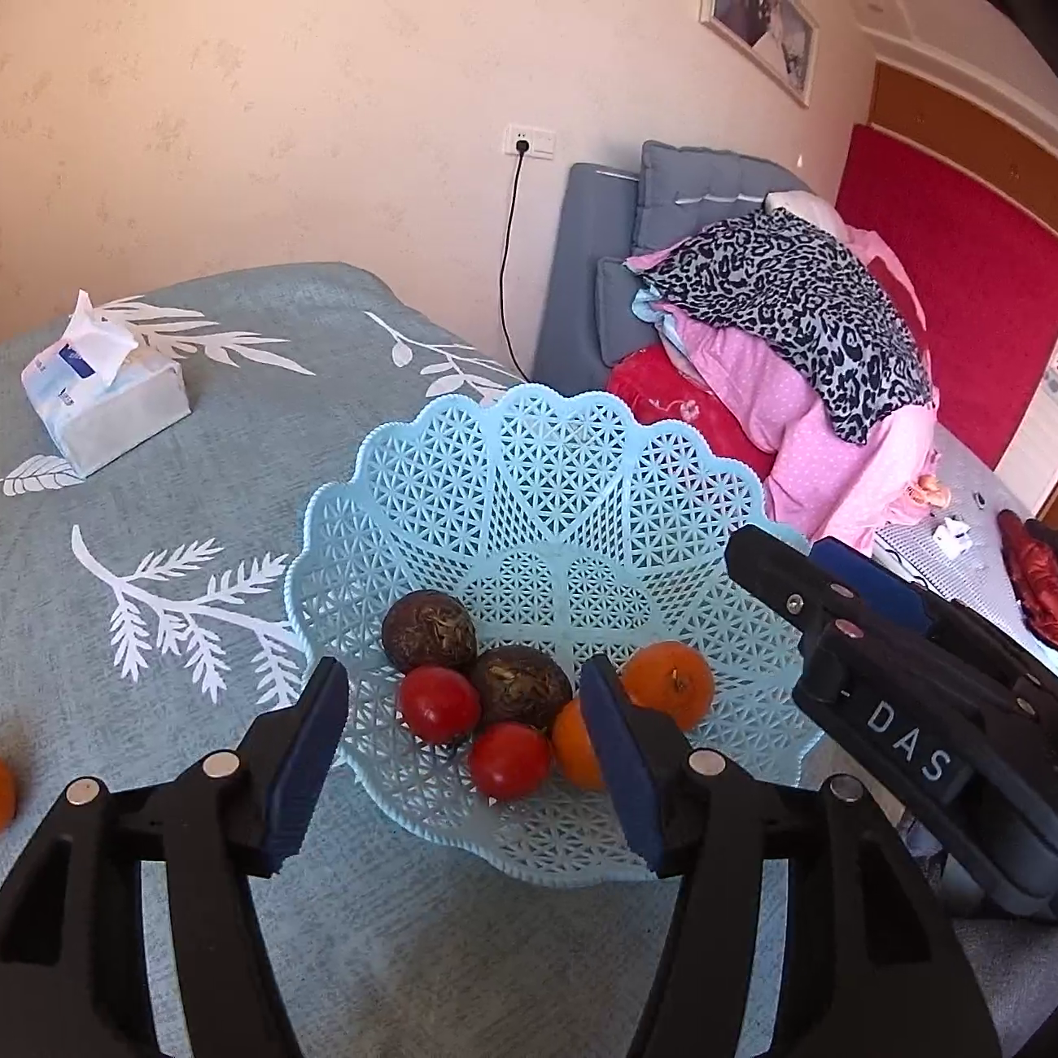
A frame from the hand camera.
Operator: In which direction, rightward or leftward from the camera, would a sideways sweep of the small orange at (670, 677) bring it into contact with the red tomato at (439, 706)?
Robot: Leftward.
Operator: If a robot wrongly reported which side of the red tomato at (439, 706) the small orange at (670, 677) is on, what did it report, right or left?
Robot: Left.
